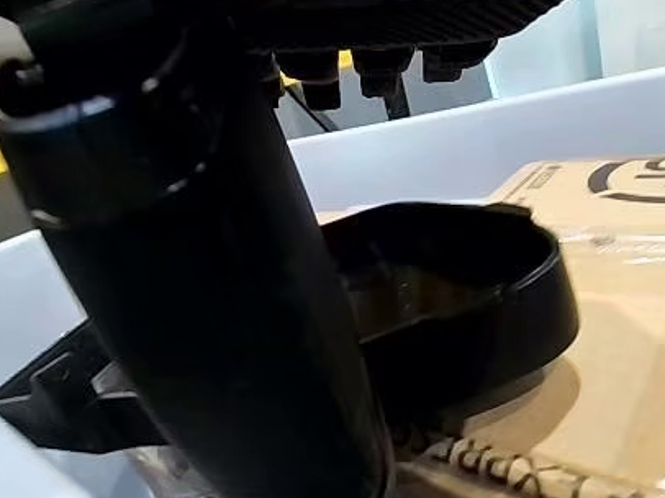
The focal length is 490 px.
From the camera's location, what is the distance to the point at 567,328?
0.355ft

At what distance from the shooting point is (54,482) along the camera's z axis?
11.1cm

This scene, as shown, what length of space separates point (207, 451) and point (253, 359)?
0.02 metres

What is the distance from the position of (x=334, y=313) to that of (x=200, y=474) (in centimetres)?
3.4

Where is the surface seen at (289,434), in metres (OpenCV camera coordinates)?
(-0.007, 0.028, 0.075)

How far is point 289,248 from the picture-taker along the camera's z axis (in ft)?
0.22

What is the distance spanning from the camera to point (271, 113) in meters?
0.07

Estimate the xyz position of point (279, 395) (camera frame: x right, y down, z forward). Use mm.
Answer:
(-8, 21, 71)

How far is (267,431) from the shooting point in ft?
0.24

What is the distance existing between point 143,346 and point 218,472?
0.087 feet

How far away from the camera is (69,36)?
0.05m

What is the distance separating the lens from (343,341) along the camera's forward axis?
0.254 feet

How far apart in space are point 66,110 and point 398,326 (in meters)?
0.07

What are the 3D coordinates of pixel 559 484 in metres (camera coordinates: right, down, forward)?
(0.046, 0.047, 0.102)

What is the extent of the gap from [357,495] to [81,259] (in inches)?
2.35

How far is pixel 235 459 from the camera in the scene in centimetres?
7.7

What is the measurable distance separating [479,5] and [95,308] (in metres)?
0.06

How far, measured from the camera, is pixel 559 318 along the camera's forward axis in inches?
4.21
